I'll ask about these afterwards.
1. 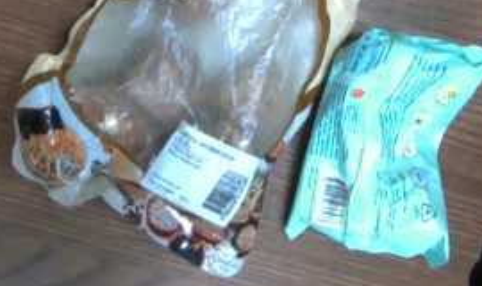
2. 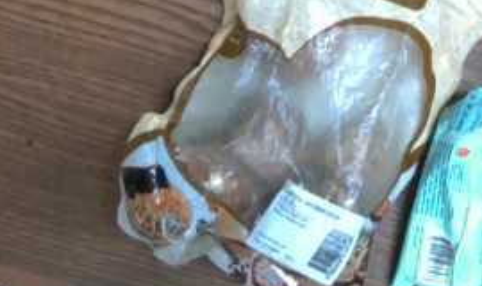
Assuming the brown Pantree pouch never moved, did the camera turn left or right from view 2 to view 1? right
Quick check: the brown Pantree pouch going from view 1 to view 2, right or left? right
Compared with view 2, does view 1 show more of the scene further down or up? down
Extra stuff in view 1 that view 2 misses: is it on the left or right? right
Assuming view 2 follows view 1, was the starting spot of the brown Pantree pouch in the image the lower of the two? no
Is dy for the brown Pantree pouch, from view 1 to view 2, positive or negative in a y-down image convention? positive
